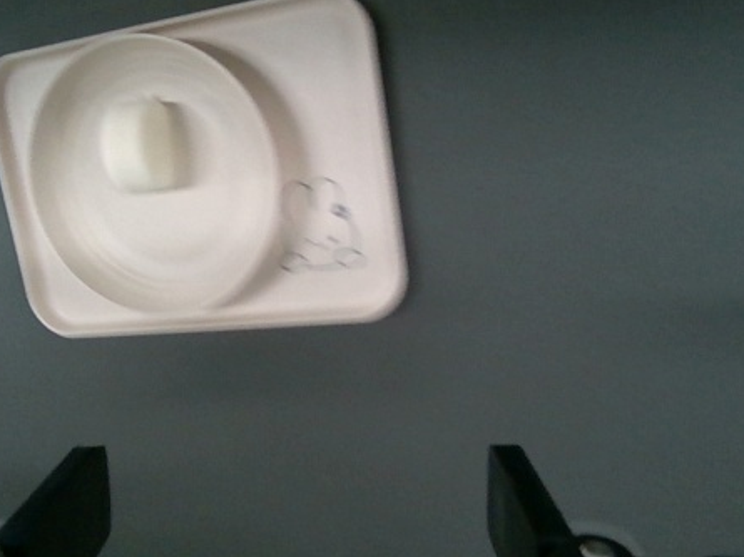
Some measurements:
Operator: More than 4 centimetres wide: is that true of the bun near column 144, row 148? Reply YES or NO.
Robot: YES
Operator: How far off is the bun near column 144, row 148 from whoever took this picture? Tell me briefly.
Robot: The bun near column 144, row 148 is at a depth of 45.9 centimetres.
